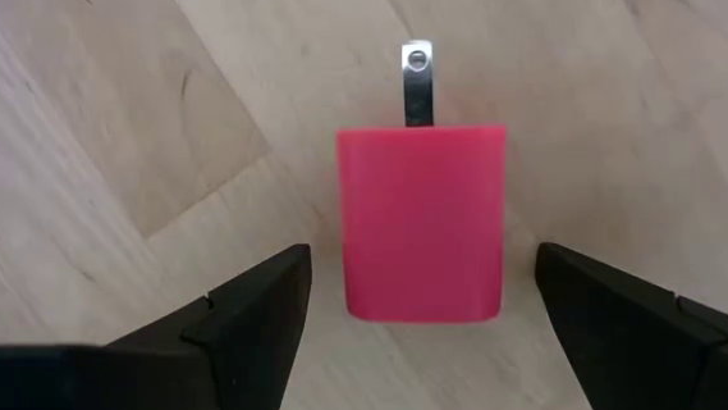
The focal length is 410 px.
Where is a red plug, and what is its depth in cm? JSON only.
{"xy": [420, 223], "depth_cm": 7.3}
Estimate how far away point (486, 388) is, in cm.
11.5
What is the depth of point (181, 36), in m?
0.111
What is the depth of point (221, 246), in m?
0.118
